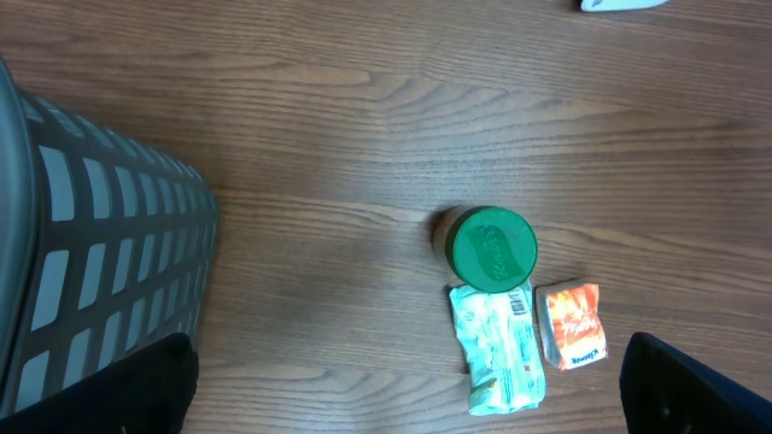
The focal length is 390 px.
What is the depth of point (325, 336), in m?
0.376
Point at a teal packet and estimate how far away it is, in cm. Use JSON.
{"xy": [491, 315], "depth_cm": 35.7}
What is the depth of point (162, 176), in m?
0.222
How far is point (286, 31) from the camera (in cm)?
36.2
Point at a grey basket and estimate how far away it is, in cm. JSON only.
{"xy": [109, 222], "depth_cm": 15.6}
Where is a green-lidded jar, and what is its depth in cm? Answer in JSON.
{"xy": [486, 245], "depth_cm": 29.4}
